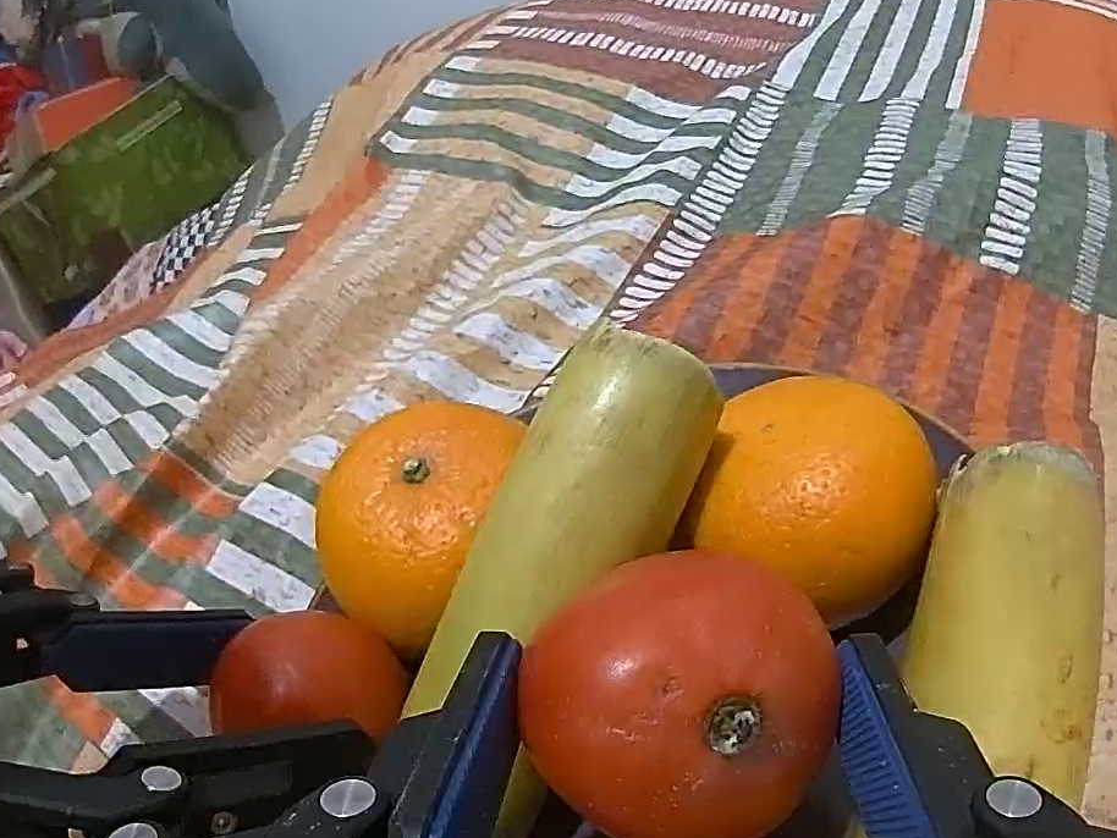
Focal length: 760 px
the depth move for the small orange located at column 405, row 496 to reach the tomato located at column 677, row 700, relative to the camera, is closer
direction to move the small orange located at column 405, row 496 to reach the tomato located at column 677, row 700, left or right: right
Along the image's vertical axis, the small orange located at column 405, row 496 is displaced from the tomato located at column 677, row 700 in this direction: up.
